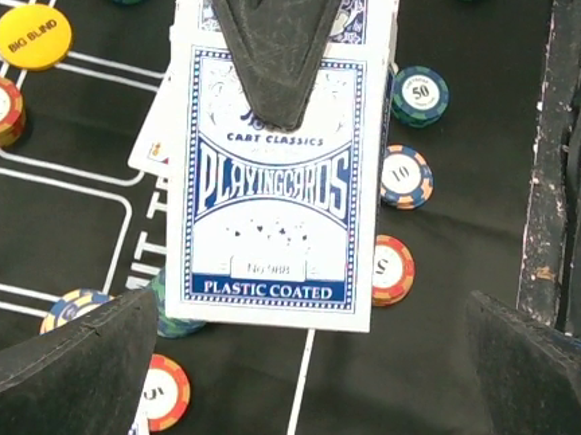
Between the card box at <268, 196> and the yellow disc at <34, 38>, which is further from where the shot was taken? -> the yellow disc
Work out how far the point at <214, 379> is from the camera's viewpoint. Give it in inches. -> approx. 12.1 in
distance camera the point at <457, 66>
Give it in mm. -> approx. 385 mm
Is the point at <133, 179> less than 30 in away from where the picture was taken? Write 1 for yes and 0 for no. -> 1
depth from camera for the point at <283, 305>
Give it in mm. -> approx. 160 mm
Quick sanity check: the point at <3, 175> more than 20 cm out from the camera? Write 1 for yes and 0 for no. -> 1
